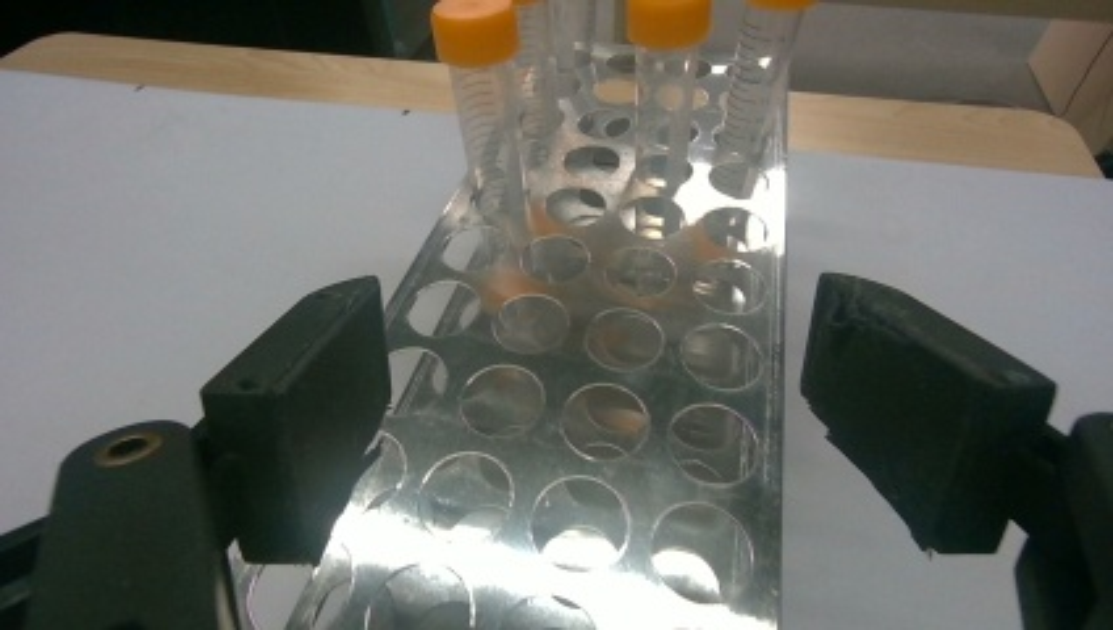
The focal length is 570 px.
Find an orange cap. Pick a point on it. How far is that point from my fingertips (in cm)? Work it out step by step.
Where the fingertips would meet: pixel (601, 348), depth ≈ 11.2 cm
Orange cap: pixel (484, 48), depth ≈ 13.8 cm
Ahead = object depth − fingertip depth = 13.8 − 11.2 = 2.6 cm
Right of the fingertips ≈ -2.6 cm
Down from the fingertips ≈ -7.1 cm
Distance = √(ahead² + right² + down²) = √(2.6² + (-2.6)² + (-7.1)²) = 8.0 cm
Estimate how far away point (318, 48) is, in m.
1.38
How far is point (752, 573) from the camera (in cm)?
10.6
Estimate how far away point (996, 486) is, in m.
0.07
